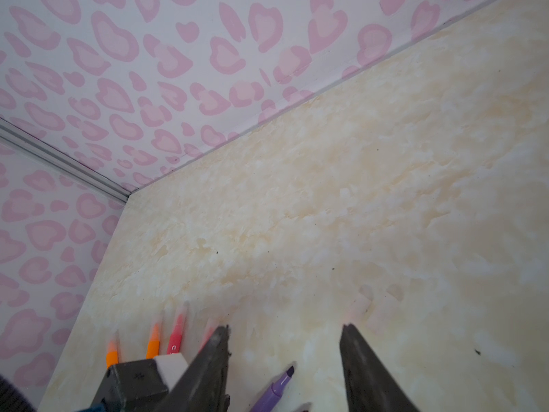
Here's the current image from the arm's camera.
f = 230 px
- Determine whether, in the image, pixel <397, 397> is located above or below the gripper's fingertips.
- Below
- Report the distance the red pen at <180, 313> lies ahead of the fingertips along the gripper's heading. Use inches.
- 7.4 in
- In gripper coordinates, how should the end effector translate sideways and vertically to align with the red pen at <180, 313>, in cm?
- 15.4 cm to the left, 20.9 cm down
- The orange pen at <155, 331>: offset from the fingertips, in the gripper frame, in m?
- 0.196 m to the left, 0.236 m down, 0.180 m forward
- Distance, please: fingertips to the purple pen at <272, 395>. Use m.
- 0.178 m
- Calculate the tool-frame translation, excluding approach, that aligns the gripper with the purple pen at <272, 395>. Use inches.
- 0.3 in to the left, 6.6 in down
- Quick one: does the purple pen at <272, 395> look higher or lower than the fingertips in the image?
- Lower
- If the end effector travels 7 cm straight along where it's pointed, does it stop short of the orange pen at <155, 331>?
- Yes
